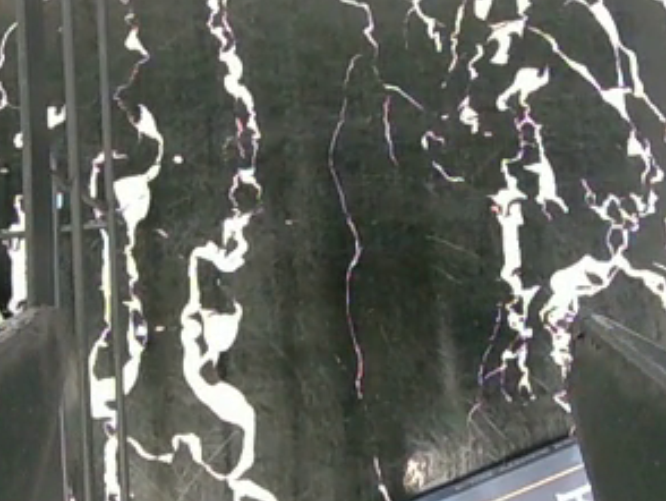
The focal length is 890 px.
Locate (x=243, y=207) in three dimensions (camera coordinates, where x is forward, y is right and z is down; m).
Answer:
(0.342, -0.035, -0.017)

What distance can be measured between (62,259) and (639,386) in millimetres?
266

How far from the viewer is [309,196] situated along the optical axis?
34.2 cm

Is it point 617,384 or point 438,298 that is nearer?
point 617,384

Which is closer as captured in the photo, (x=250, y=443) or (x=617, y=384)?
(x=617, y=384)

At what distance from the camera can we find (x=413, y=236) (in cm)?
33.9

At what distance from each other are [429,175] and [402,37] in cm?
5.6

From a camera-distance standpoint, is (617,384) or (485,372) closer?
(617,384)

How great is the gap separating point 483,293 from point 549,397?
45 millimetres

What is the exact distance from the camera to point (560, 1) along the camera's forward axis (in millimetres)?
344

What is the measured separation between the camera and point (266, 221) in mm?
341

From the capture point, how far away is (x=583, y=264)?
0.335m

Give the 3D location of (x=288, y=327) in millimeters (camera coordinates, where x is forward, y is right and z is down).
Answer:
(338, -17, 29)

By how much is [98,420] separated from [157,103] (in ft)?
0.409

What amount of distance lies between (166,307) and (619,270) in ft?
0.564

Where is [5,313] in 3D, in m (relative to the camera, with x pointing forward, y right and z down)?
(0.343, -0.127, 0.025)

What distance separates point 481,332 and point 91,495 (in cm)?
15.8

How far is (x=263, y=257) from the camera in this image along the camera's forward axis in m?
0.340

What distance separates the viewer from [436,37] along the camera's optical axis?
13.58 inches

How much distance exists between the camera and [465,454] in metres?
0.331

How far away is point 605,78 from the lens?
341 millimetres
